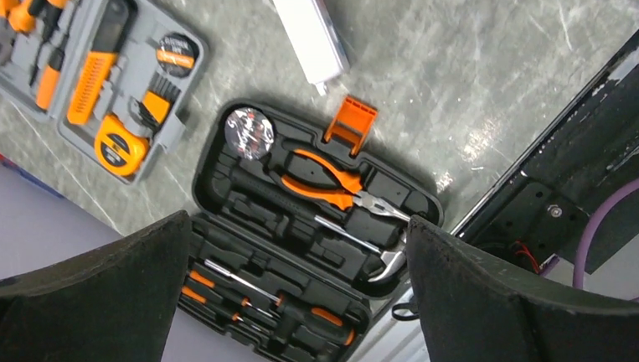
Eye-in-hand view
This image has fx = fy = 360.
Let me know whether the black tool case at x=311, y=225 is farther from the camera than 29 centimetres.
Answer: yep
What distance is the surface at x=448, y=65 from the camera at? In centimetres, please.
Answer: 33.7 centimetres, roughly.
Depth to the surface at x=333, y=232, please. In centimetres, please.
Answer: Roughly 40.1 centimetres.
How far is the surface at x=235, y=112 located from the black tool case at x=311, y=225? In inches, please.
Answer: ~5.9 inches
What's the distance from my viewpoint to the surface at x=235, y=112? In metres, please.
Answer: Its depth is about 0.366 metres.
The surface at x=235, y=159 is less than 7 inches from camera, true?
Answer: nope
